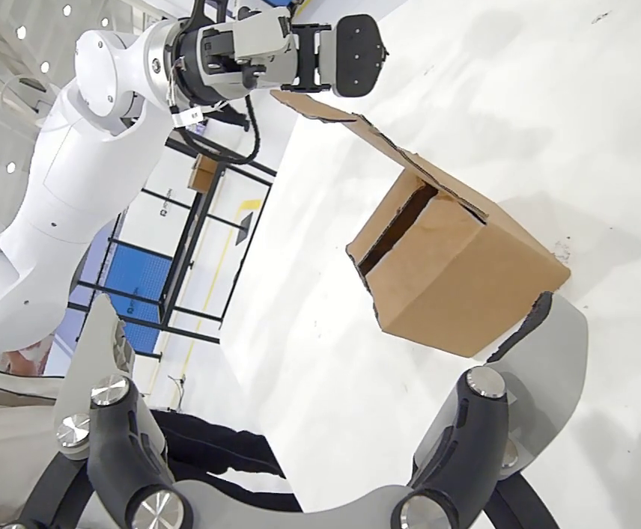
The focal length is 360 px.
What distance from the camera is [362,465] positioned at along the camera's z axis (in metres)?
0.289

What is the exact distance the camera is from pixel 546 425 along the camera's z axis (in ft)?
0.237

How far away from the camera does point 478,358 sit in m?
0.233

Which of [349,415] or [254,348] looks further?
[254,348]

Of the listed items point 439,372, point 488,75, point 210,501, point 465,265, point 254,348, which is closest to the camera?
point 210,501

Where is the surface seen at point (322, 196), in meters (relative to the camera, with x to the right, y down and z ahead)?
(-0.008, -0.095, 0.542)

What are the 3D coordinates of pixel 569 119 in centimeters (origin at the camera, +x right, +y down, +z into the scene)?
(15.9, -9.2, 23.3)

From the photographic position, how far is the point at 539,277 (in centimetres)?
19.5

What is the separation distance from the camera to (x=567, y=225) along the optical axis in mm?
213

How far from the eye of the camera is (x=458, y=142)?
12.62 inches

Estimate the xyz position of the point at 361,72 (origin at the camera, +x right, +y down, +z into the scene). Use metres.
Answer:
(0.029, -0.155, 0.299)

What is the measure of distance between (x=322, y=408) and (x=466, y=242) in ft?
0.866

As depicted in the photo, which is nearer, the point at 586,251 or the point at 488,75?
the point at 586,251

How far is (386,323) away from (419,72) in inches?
13.20

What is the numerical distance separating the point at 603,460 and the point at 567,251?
110 mm

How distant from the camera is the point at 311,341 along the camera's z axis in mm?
433

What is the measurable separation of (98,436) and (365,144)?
45.5cm

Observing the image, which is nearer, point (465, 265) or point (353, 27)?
point (465, 265)

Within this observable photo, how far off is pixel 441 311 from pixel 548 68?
0.206m

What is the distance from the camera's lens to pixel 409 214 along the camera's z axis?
0.221 meters

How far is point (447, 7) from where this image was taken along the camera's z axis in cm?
40.1

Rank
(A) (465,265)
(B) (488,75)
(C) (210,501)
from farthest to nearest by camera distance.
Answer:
1. (B) (488,75)
2. (A) (465,265)
3. (C) (210,501)

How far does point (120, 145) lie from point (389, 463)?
0.376 meters
